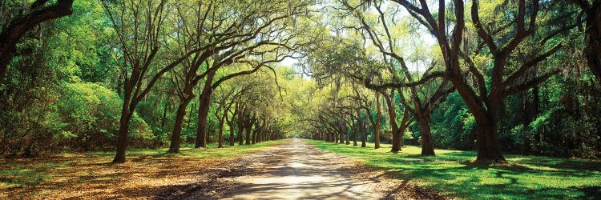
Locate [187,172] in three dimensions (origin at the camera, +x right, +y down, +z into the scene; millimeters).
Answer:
(-3927, 2512, 12508)

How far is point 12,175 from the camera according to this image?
10.4 m

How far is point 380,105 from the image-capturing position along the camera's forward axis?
37.1 m

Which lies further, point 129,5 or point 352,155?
point 352,155

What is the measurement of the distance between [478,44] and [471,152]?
1857 centimetres

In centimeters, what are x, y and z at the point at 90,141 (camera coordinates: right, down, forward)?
(-1464, 287, 2514)

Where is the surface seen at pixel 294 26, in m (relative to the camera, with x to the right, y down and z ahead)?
(-0.29, -3.52, 17.17)

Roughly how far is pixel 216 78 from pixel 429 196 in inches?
1165

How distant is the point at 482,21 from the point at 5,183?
65.7 feet

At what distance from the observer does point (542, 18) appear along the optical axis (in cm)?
1742

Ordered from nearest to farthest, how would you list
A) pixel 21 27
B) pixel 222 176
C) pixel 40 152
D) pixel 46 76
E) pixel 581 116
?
pixel 21 27 → pixel 222 176 → pixel 46 76 → pixel 40 152 → pixel 581 116

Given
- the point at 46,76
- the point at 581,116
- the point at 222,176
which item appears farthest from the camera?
the point at 581,116

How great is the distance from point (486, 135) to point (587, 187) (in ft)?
23.5

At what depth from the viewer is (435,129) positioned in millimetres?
57156

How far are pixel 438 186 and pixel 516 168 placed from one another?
23.8 feet

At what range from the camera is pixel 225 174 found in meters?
12.4

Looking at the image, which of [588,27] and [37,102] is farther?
[37,102]

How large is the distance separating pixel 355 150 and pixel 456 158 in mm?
11355

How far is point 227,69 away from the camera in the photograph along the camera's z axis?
35.6 meters

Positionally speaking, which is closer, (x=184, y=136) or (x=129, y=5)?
(x=129, y=5)

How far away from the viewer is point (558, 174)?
42.1ft

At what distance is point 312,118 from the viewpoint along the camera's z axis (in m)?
68.1

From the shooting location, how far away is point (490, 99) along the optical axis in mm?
16547
